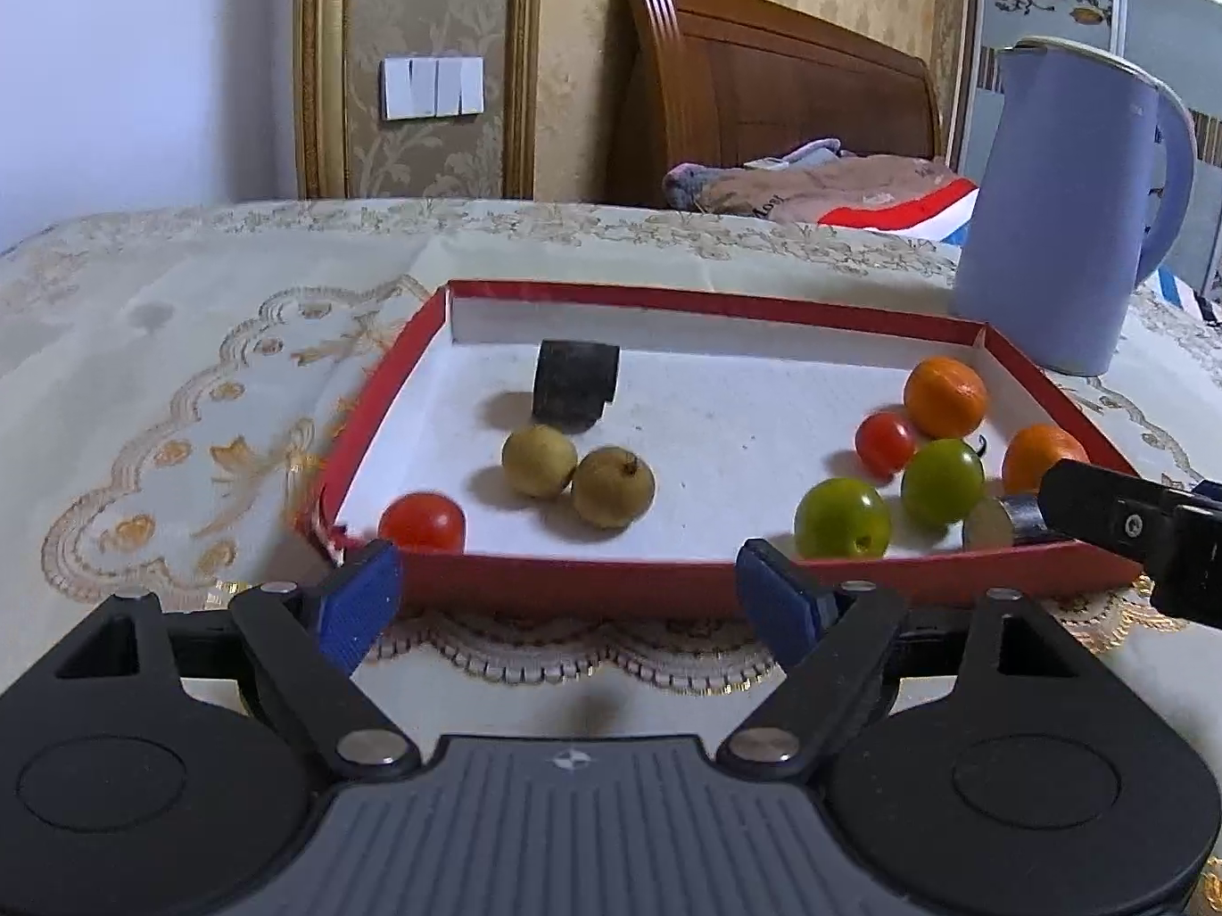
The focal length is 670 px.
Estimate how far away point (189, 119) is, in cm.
75.0
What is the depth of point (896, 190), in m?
1.38
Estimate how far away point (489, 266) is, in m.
0.46
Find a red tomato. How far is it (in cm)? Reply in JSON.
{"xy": [424, 521], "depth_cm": 19.6}
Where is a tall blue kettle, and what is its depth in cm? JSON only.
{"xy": [1067, 206], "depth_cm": 34.9}
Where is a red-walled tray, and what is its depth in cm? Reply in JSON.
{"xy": [576, 586], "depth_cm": 18.0}
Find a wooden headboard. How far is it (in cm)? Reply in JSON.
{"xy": [755, 92], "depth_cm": 134.8}
